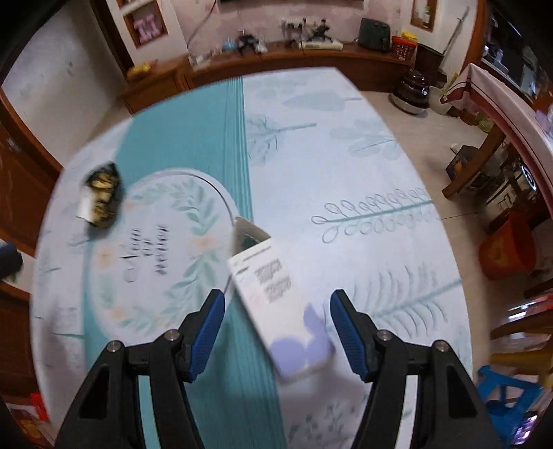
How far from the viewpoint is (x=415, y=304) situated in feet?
0.460

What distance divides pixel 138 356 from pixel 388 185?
0.230 m

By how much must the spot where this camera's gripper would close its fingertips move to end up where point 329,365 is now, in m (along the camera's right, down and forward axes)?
(0.037, 0.057, 0.002)

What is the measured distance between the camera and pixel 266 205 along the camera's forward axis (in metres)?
0.187

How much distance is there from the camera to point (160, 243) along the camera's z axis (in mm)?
183

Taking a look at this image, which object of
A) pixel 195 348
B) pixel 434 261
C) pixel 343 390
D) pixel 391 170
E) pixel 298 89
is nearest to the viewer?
pixel 195 348

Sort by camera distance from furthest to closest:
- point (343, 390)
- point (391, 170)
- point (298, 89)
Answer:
point (298, 89)
point (391, 170)
point (343, 390)

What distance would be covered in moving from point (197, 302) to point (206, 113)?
10.17 inches

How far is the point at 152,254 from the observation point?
17.9 centimetres

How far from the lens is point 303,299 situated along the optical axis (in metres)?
0.120

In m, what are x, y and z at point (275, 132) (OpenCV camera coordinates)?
(-0.002, -0.123, 0.225)

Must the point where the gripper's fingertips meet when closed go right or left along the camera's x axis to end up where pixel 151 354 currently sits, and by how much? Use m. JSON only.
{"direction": "left", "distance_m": 0.049}

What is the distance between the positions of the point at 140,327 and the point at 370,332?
0.186m

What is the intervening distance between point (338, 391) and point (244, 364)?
7.5 cm

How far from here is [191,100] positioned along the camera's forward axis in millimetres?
284

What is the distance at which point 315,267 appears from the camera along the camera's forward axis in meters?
0.162

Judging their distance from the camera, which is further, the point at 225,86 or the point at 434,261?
the point at 225,86

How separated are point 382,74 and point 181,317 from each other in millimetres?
1894

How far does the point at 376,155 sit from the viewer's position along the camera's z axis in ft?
0.656

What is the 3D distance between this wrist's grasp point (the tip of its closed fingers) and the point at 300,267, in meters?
0.040

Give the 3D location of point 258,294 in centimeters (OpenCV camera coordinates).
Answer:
(-1.1, 3.4, 12.3)

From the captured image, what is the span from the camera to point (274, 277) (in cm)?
12.7

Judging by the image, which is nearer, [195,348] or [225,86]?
[195,348]

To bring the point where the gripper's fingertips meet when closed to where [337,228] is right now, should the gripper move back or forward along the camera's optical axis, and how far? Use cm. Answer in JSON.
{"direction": "forward", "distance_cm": 4.3}

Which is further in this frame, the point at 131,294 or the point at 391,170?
the point at 391,170

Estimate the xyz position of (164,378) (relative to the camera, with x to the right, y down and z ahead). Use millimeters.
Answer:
(-37, 46, 51)

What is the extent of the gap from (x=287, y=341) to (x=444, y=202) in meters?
1.223
